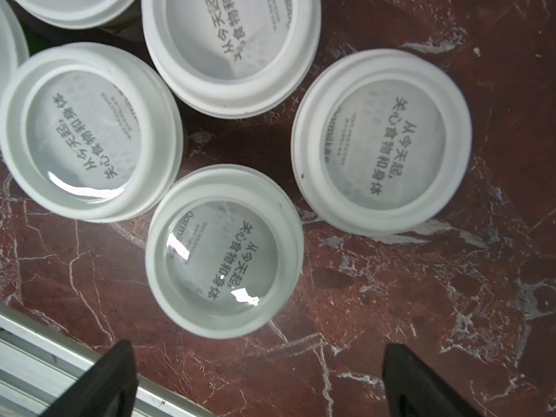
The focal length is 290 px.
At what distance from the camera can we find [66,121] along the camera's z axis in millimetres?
117

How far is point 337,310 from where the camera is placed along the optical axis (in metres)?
0.217

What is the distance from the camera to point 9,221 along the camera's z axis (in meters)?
0.192

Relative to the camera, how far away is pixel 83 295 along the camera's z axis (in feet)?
0.673

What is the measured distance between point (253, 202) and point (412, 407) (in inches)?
3.07

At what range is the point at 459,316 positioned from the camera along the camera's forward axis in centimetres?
22.2

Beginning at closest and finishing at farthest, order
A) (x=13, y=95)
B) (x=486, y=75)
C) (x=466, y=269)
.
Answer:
(x=13, y=95) → (x=486, y=75) → (x=466, y=269)

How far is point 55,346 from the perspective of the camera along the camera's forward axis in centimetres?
21.0

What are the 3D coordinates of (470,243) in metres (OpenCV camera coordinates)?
(0.131, 0.022, 0.212)

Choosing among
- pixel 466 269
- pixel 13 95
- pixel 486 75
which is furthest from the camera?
pixel 466 269

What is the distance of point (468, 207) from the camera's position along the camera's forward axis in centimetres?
20.6

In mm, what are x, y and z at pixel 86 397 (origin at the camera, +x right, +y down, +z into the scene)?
(-48, 44, 71)

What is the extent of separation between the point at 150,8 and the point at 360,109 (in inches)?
3.52

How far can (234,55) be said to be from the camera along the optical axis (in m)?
0.122

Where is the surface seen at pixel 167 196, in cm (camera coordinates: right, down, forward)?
(-4.8, -0.5, 12.3)

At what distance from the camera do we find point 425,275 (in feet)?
0.704

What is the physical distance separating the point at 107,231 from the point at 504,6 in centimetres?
28.9

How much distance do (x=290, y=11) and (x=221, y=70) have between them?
35 mm

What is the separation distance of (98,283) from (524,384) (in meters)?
0.320

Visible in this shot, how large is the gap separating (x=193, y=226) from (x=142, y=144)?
3.8cm

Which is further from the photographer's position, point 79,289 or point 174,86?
point 79,289
